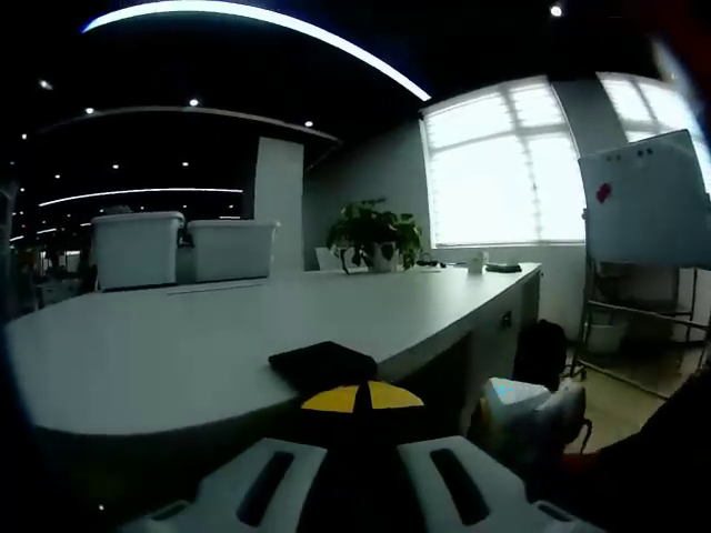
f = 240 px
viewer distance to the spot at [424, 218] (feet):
9.0
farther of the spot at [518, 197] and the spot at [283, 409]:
spot at [518, 197]
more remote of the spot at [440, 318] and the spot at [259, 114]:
spot at [259, 114]
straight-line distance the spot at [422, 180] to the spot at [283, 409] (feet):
9.9
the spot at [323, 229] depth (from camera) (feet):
14.3
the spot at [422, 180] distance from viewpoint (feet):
9.0
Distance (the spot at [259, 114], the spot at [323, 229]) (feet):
8.0
